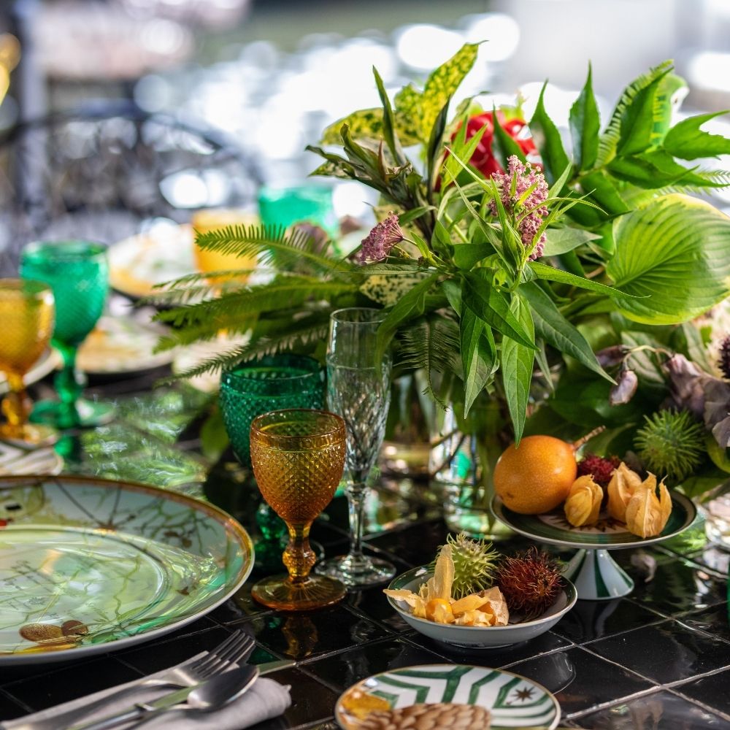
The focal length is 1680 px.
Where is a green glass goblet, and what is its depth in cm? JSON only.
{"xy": [256, 401], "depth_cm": 131.8}
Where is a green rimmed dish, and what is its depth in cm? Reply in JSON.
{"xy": [478, 633], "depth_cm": 113.8}
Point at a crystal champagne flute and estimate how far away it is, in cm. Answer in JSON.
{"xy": [363, 427], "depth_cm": 128.3}
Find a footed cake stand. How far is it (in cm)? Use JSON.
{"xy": [595, 544], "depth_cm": 121.6}
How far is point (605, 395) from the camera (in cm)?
132.5
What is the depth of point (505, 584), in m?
1.175
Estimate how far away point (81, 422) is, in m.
1.648
